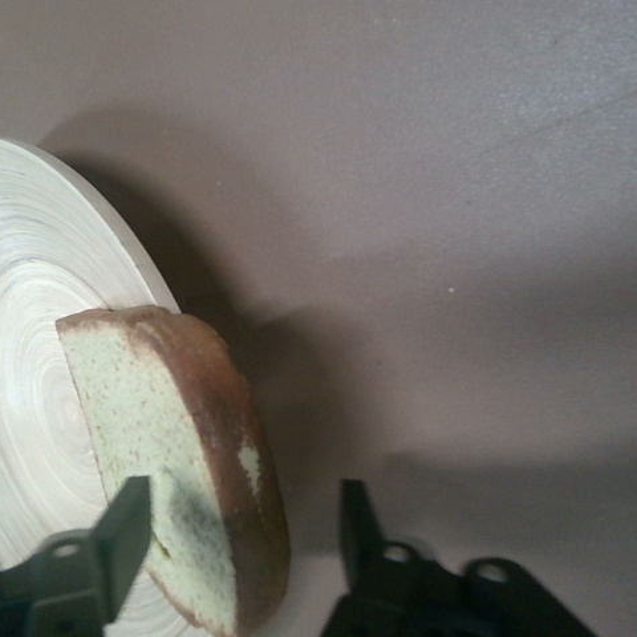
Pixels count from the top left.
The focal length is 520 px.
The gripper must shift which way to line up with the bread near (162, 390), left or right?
left
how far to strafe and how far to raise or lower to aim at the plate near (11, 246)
left by 13.3 cm / up by 8.6 cm
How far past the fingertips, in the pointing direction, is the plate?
12.1 cm
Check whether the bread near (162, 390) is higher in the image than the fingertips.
yes
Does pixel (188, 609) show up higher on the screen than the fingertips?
no
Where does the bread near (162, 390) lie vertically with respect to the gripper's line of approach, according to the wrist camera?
up by 4.1 cm
